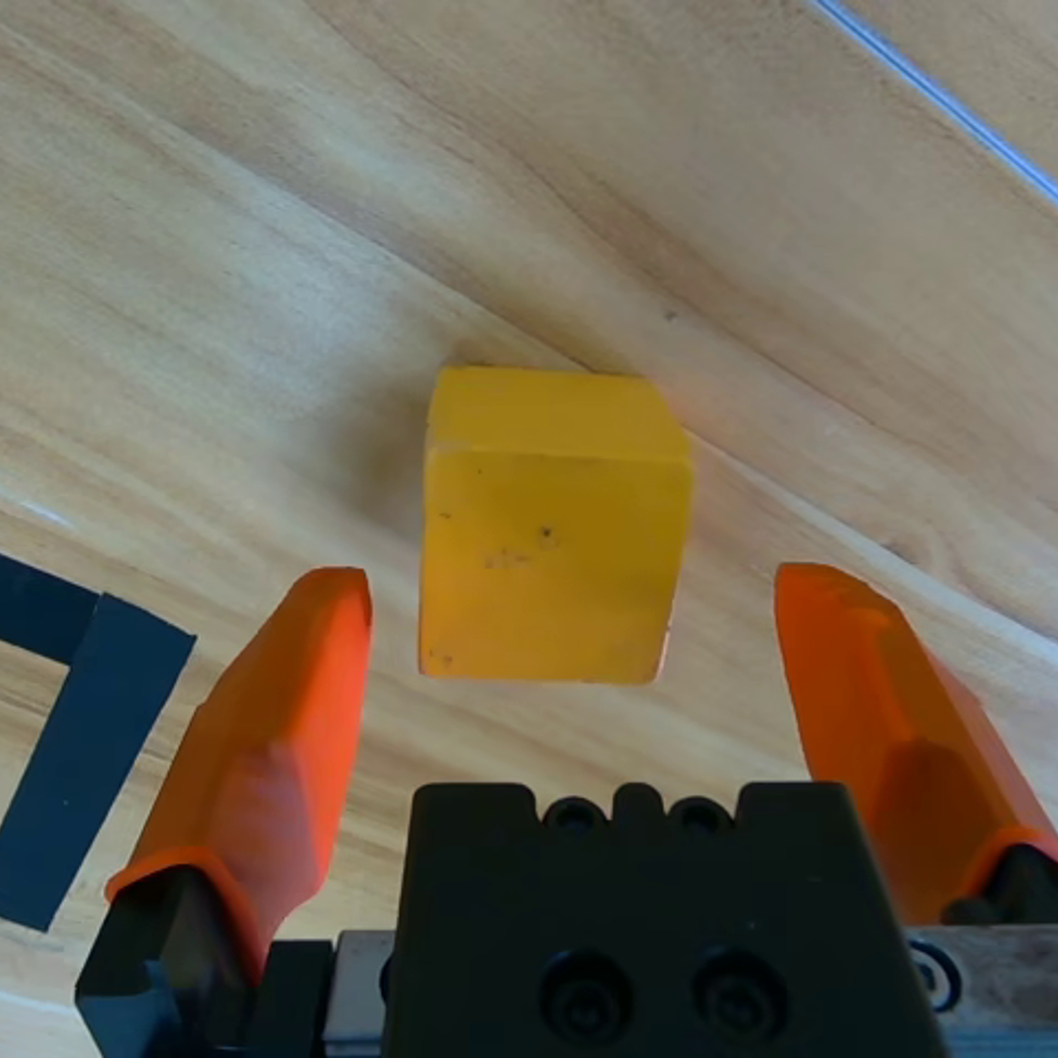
Operator: Looking at the small solid yellow cube, how wide is it, in centimeters?
Robot: 3.8
Operator: Estimate how far from the lens the small solid yellow cube is. Report lengths in centimeters.
Robot: 12.2
